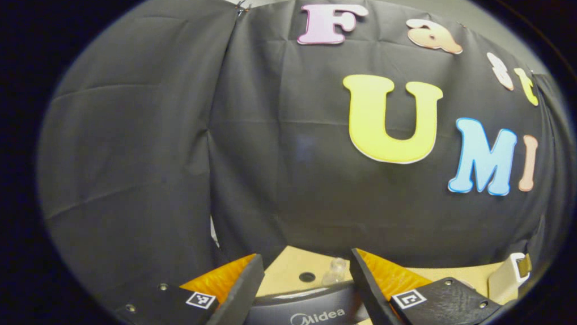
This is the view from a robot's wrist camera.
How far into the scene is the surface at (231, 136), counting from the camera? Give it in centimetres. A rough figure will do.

66 centimetres

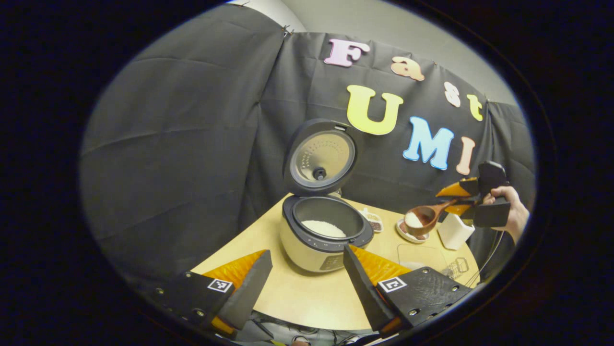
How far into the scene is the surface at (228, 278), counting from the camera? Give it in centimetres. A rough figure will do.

8 centimetres

